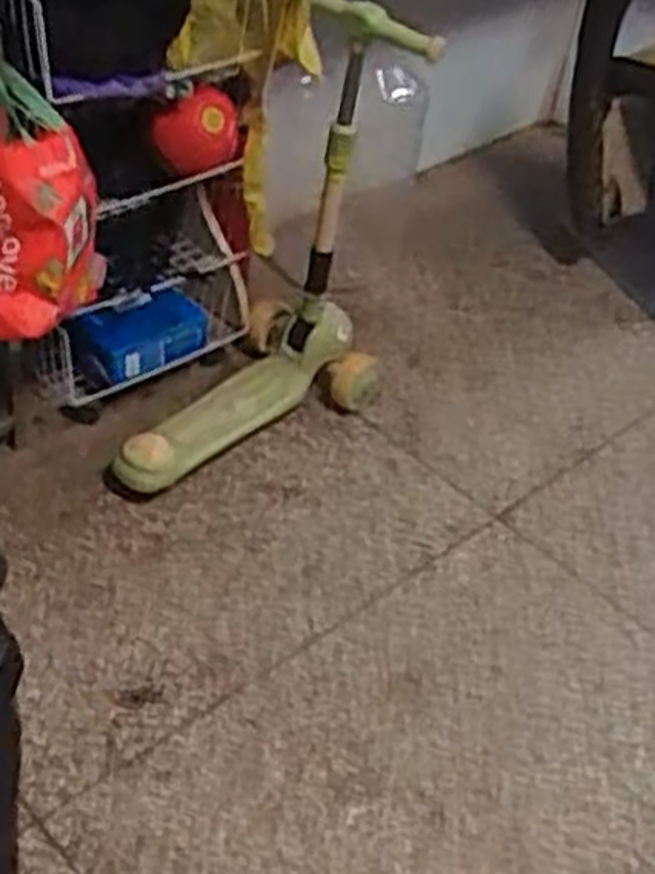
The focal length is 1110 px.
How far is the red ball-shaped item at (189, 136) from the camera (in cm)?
175.4
